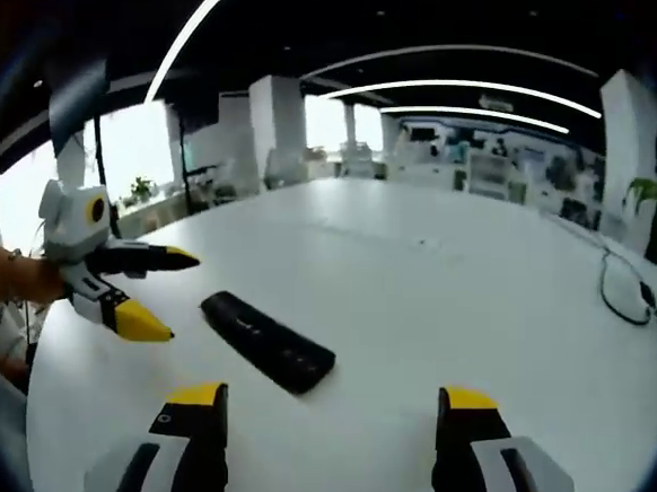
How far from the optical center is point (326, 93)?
409.8cm

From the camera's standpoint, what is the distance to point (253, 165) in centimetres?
367.7

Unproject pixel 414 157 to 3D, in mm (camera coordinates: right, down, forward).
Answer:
(933, -991, 2379)

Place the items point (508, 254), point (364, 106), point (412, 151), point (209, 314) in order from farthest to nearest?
point (364, 106)
point (412, 151)
point (508, 254)
point (209, 314)

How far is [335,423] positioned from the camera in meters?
0.111

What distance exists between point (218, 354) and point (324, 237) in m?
0.255

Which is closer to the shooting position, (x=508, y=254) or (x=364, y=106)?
(x=508, y=254)

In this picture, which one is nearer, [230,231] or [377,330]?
[377,330]

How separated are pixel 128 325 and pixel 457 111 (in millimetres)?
5316

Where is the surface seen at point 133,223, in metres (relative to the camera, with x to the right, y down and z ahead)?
(-1.671, -0.247, 1.555)

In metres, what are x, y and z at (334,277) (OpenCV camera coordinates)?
(0.007, 0.035, 0.268)

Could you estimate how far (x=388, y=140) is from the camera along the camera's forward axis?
486.4cm

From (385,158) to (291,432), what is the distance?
275.0cm

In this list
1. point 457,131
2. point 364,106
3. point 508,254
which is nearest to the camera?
point 508,254

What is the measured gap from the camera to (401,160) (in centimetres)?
242.3

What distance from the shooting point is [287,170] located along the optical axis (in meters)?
2.433

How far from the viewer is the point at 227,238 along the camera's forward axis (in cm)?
42.4

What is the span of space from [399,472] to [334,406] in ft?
0.193

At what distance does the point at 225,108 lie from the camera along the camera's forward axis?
326.6 cm

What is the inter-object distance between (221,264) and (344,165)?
2.677 meters

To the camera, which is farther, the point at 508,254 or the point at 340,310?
the point at 508,254

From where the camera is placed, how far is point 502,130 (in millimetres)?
3203

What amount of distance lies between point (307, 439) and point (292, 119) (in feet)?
13.755
